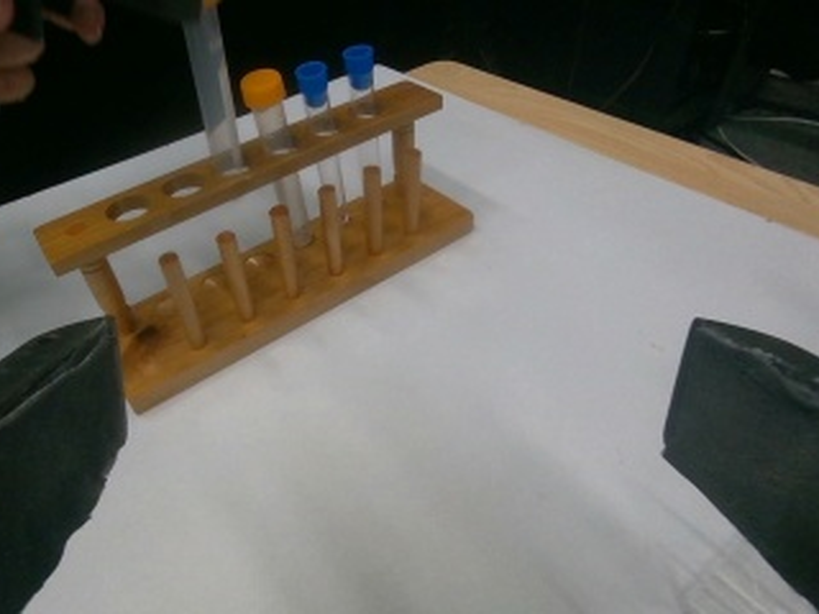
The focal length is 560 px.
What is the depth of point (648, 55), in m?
1.330
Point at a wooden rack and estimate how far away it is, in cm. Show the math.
Pixel: (223, 310)
Edges: (107, 311), (421, 154)
Apparent size = √((421 − 107)² + (311 − 154)²) = 351 px
Physical size ≈ 19.4 cm
Depth = focal length × physical size / apparent size = 560 × 19.4 / 351 = 31.0 cm
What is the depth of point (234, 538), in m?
0.237
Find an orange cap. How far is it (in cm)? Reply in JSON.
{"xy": [259, 83], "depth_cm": 27.5}
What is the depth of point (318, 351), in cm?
31.0
